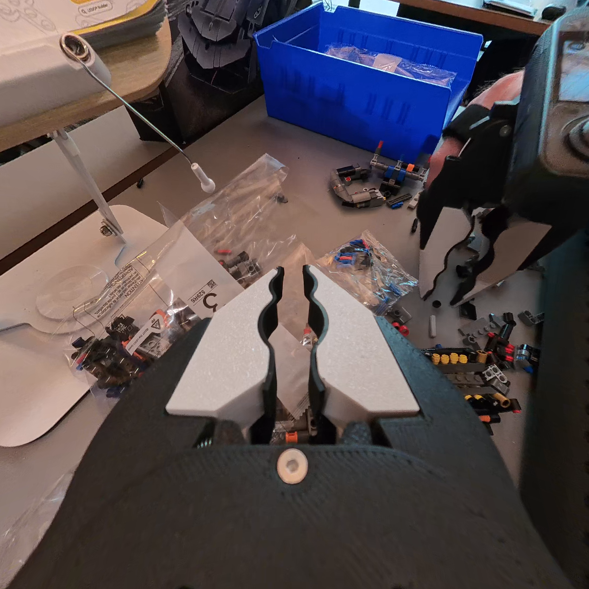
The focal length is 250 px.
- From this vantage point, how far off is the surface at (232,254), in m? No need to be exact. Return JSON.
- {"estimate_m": 0.28}
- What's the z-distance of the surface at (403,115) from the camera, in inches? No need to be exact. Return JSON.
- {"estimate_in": 13}
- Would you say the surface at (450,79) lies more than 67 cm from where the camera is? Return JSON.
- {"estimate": false}
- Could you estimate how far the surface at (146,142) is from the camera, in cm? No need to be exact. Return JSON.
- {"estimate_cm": 38}
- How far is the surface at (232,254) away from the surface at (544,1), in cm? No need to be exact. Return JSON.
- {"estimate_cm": 186}
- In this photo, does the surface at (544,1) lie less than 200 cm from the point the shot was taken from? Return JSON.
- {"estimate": true}
